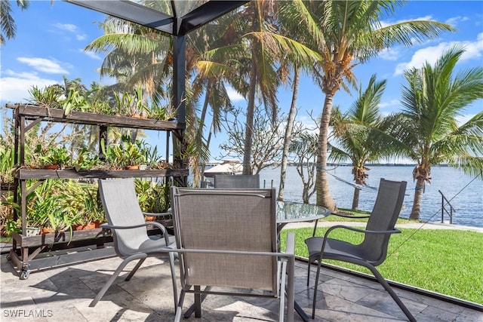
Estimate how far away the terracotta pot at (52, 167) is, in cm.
315.0
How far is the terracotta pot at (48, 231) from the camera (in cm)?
311.7
